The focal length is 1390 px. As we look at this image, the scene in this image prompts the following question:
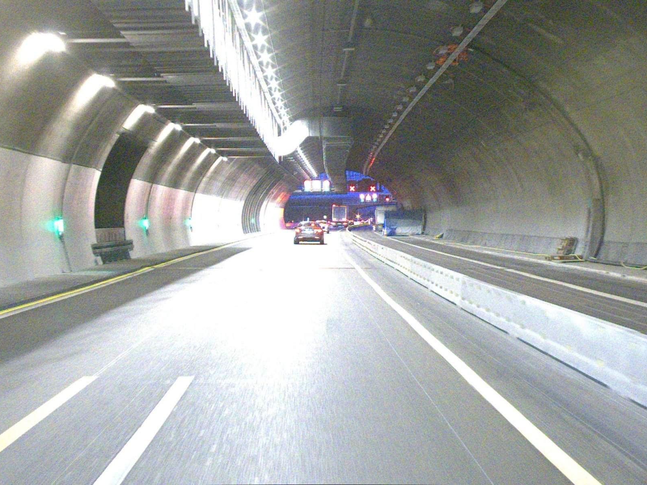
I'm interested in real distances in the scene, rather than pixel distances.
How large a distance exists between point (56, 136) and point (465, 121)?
128ft

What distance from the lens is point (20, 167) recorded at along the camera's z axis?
3068cm

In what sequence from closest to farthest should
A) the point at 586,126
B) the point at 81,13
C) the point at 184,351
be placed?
the point at 184,351, the point at 81,13, the point at 586,126

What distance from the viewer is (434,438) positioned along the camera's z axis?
31.4 ft

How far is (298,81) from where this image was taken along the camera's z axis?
2493 inches

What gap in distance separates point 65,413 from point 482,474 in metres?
3.97

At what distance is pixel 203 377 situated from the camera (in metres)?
13.4

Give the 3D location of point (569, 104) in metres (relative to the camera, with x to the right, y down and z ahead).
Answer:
(8.23, -4.58, 46.37)

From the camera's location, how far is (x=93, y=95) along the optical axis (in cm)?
3421

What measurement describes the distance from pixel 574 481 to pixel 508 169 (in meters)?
63.4

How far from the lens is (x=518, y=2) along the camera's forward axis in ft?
123

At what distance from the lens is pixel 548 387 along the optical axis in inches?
494

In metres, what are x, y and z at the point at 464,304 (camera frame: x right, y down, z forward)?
(2.56, 1.11, 25.10)

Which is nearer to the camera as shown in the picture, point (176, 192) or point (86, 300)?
point (86, 300)

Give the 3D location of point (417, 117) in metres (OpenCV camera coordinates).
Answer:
(5.37, -7.09, 79.21)

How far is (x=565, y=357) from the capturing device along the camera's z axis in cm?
1485

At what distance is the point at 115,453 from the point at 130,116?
3297 cm

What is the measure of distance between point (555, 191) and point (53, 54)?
34.7 m

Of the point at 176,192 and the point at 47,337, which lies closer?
the point at 47,337

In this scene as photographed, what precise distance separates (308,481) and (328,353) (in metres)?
7.70

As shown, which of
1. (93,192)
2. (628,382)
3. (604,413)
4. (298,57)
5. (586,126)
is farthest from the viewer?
(298,57)

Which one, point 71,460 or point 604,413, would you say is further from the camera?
point 604,413

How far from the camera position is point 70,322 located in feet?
65.5
